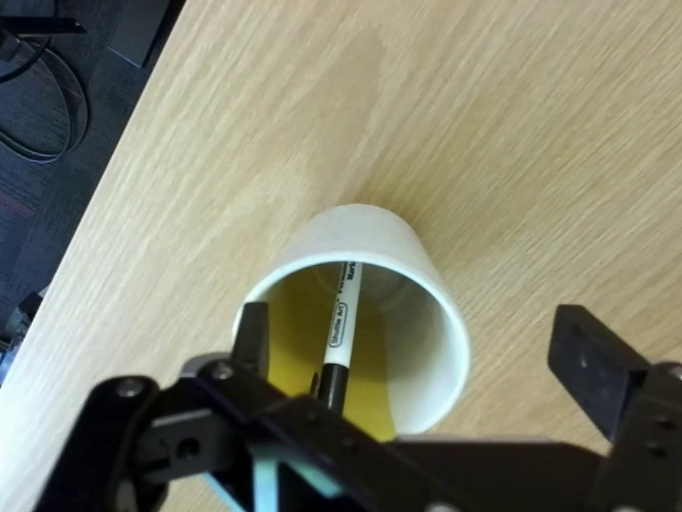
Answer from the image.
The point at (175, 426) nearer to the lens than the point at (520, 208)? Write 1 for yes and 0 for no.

1

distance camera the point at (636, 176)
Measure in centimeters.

That's 27.5 centimeters.

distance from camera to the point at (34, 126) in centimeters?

The camera is 106.4 centimeters from the point at (34, 126).

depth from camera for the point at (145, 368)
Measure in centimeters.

About 35.6 centimeters.

